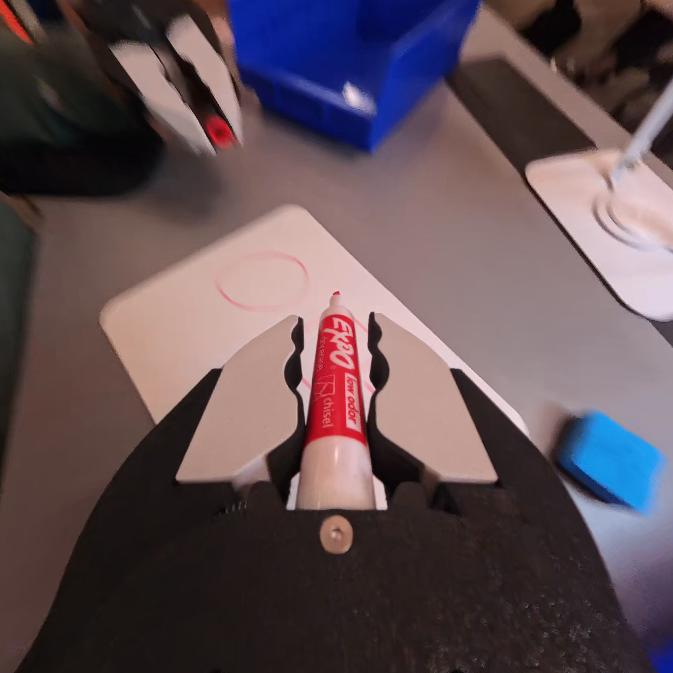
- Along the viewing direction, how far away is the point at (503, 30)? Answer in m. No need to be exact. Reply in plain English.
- Measured from the camera, the point at (503, 30) is 0.52 m away.
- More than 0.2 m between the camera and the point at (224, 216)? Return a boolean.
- True
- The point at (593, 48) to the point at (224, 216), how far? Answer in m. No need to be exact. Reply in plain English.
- The direct distance between the point at (593, 48) and the point at (224, 216) works out to 3.28 m.
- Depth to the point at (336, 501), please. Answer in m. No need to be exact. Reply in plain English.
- The point at (336, 501) is at a depth of 0.06 m.
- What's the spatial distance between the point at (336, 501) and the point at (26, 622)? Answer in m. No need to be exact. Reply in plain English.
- Taking depth into account, the point at (336, 501) and the point at (26, 622) are 0.26 m apart.
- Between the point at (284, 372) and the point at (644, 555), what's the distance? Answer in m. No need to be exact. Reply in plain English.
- distance from the point at (284, 372) to the point at (644, 555) is roughly 0.29 m
